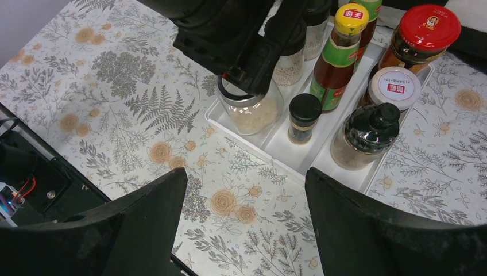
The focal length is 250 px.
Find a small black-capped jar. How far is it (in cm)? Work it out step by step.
Pixel: (305, 106)
Edges: (289, 118), (317, 119)
Size in pixels = √((317 − 289)² + (119 − 118)²) = 28 px
Physical size ≈ 3.6 cm
Depth = focal length × physical size ÷ size in pixels = 250 × 3.6 ÷ 28 = 32.1 cm
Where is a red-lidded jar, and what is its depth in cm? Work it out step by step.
Pixel: (428, 30)
Edges: (395, 28), (441, 55)
Size in pixels = √((441 − 395)² + (55 − 28)²) = 53 px
Physical size ≈ 6.3 cm
Depth = focal length × physical size ÷ size in pixels = 250 × 6.3 ÷ 53 = 29.7 cm
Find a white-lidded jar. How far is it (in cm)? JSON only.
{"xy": [394, 84], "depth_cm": 32.2}
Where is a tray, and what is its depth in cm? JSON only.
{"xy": [298, 157], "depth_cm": 40.6}
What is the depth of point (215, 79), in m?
0.479
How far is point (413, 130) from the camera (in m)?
0.398
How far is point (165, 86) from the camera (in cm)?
49.0
